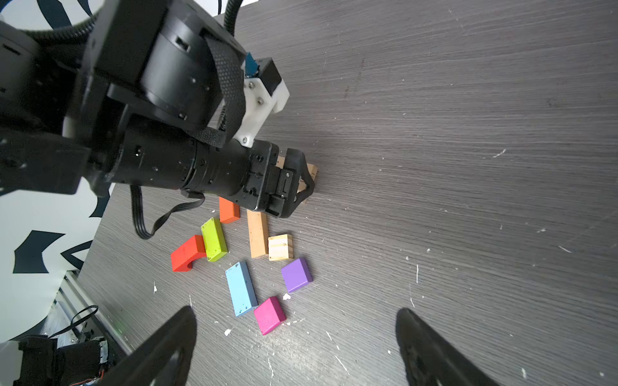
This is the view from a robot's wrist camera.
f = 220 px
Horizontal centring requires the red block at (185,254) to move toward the right.
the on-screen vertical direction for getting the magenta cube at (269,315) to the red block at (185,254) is up
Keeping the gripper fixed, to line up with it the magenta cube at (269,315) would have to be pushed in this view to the right.
